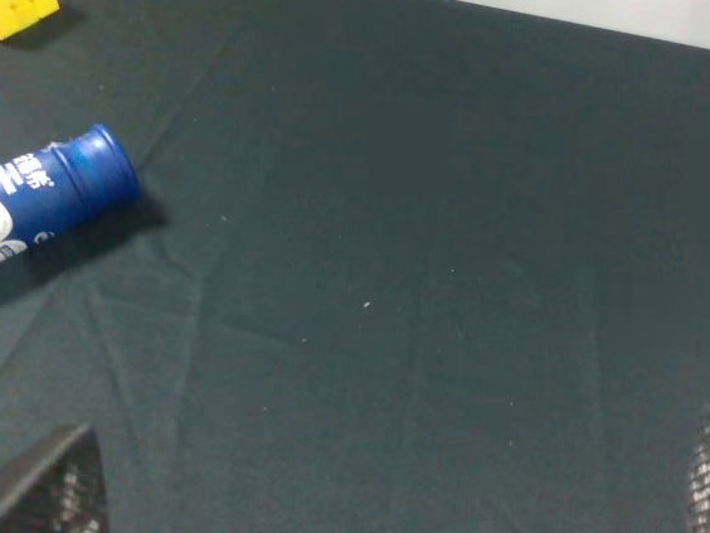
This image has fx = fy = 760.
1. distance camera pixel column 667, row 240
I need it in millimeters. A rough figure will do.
492 mm.
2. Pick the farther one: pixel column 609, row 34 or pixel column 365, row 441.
Pixel column 609, row 34.
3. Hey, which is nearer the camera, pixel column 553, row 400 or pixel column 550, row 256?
Pixel column 553, row 400.
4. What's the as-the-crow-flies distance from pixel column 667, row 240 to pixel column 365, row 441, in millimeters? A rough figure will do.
243 mm.
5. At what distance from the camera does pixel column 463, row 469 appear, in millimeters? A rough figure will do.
389 mm.
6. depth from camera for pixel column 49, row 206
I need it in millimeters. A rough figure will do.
444 mm.
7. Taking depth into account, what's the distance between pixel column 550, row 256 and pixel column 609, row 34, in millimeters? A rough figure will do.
258 mm.
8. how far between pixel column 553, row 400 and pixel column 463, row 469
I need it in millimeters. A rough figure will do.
66 mm.
